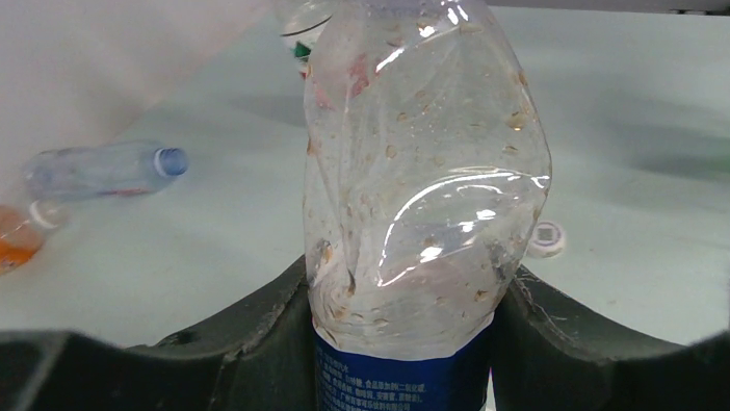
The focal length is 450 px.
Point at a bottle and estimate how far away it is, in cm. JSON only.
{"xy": [125, 169], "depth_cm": 46.8}
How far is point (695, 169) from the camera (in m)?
0.374
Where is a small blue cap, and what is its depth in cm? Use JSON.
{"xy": [171, 160], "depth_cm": 47.5}
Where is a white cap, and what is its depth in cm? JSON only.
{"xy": [548, 241], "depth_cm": 34.3}
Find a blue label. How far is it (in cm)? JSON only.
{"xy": [394, 403], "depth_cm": 9.3}
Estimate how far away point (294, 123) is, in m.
0.531
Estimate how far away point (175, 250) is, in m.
0.428
